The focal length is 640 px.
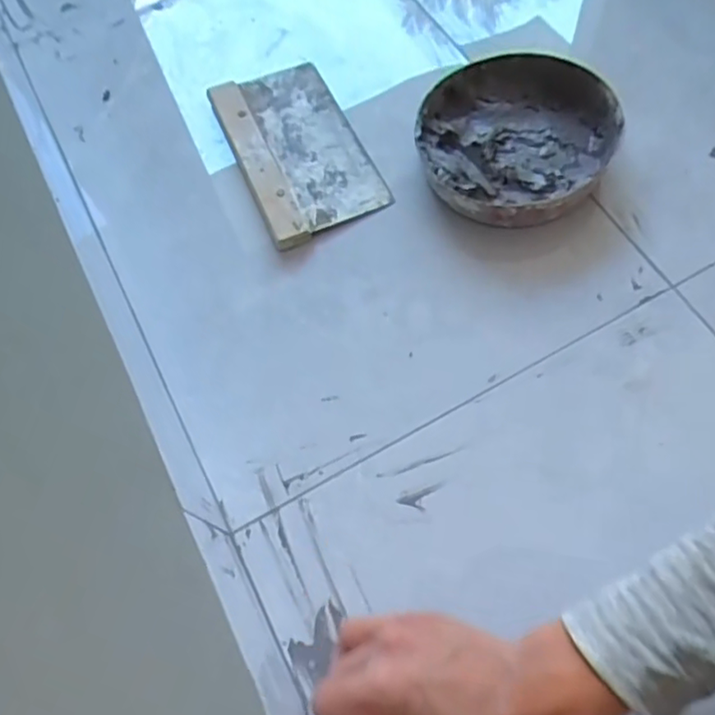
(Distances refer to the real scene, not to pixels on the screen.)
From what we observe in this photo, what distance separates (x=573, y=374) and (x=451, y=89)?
28.9 centimetres

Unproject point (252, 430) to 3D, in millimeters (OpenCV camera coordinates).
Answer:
(-82, 57, 496)

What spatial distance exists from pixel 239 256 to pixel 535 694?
39.3 cm

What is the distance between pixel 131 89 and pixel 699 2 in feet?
1.904

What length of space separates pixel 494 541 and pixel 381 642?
13.4cm

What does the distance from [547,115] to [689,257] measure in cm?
18.4

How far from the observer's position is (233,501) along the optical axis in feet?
1.568

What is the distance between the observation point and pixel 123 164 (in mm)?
623

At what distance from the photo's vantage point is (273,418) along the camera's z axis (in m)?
0.499

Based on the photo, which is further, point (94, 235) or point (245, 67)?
point (245, 67)

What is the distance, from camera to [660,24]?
64.0 cm

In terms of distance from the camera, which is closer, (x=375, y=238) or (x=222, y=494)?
(x=222, y=494)

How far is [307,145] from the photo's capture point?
1.993 ft

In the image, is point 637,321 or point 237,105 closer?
point 637,321

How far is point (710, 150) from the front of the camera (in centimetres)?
56.7

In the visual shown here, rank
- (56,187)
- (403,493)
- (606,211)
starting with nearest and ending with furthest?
(403,493) → (606,211) → (56,187)

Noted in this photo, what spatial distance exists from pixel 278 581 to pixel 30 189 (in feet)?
1.152

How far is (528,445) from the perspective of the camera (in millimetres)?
476

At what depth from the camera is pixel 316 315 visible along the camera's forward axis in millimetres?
529

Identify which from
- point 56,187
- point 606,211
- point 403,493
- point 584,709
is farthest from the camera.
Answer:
point 56,187

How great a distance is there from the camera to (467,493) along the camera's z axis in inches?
18.40

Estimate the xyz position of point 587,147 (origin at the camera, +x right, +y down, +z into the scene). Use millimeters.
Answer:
(207, -189, 572)

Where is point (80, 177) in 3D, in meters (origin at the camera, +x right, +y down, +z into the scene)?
(-0.270, -0.175, 0.619)
